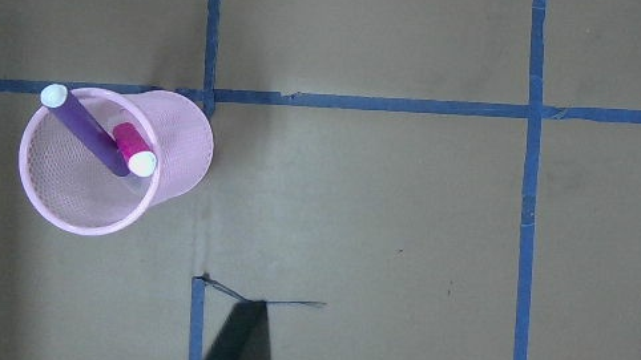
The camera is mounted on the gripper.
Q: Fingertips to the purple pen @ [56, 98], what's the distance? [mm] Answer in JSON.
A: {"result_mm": 248}
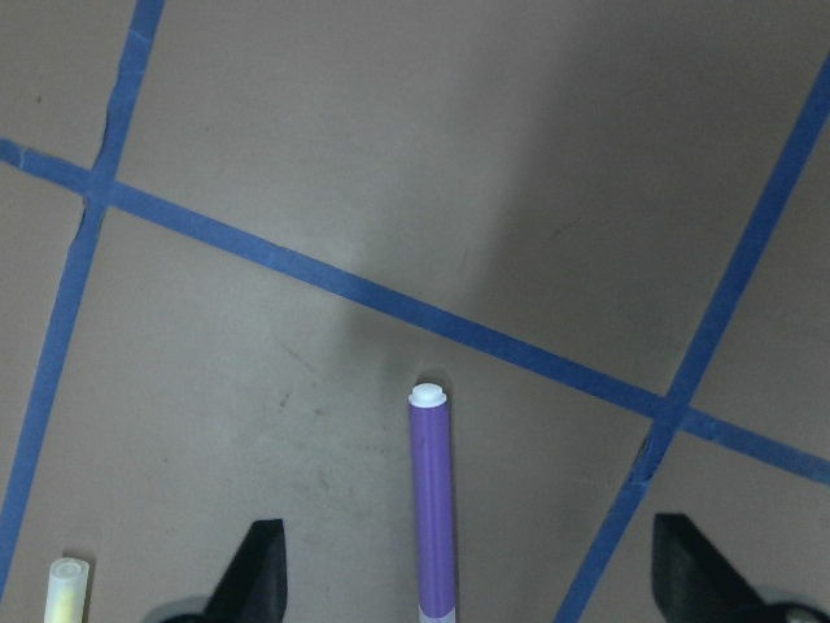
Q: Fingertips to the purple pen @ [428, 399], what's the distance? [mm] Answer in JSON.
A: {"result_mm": 78}
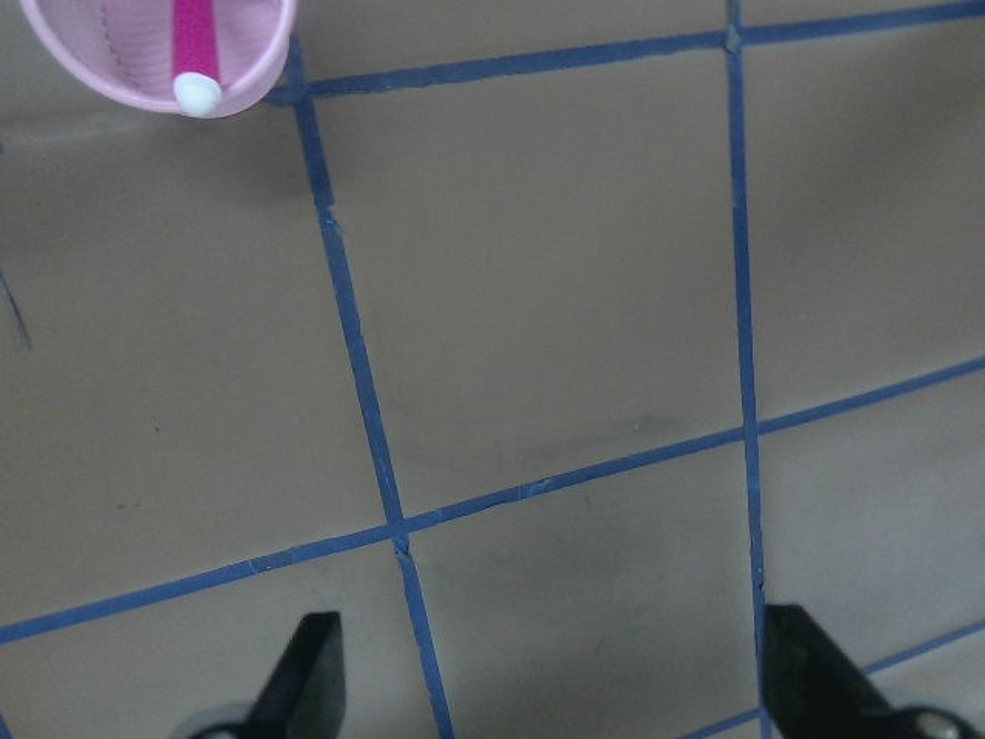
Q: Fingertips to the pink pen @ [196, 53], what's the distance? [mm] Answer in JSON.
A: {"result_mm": 219}
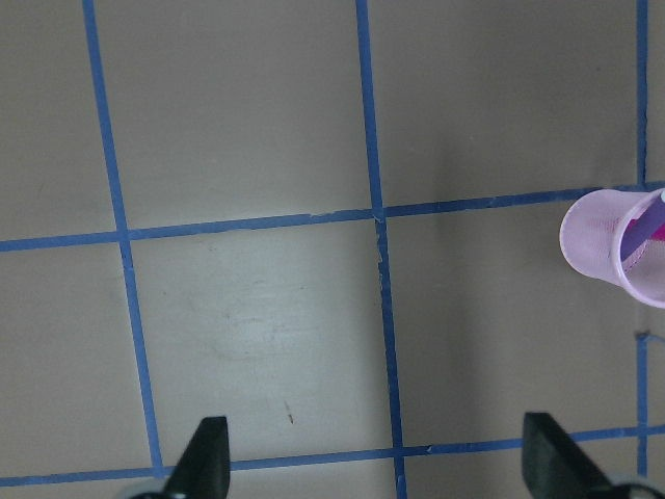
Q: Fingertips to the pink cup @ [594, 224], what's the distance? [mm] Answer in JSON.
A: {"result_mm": 310}
